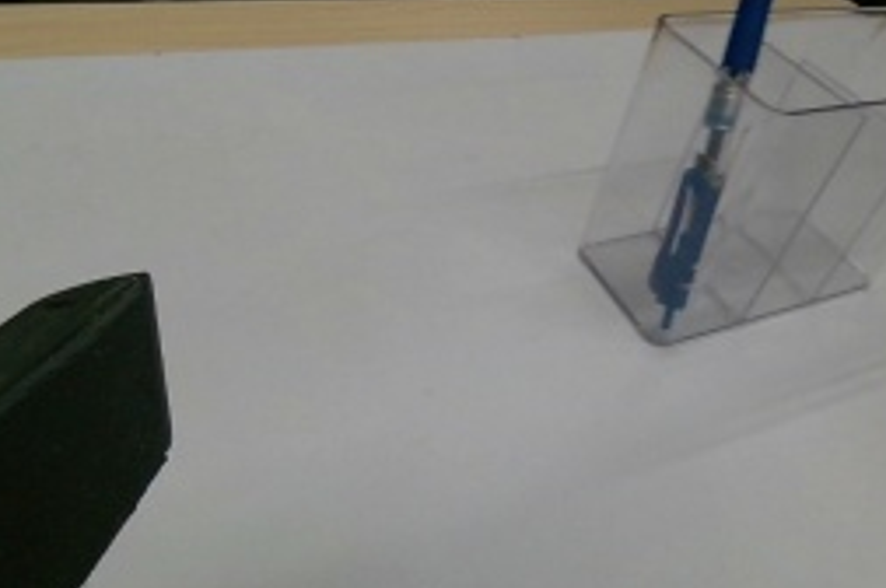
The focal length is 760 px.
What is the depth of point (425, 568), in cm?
20.7
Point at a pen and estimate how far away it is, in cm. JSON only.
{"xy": [712, 138], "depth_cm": 23.7}
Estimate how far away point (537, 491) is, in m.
0.231
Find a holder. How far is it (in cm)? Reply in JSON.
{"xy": [810, 173], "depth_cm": 24.3}
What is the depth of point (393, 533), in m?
0.213
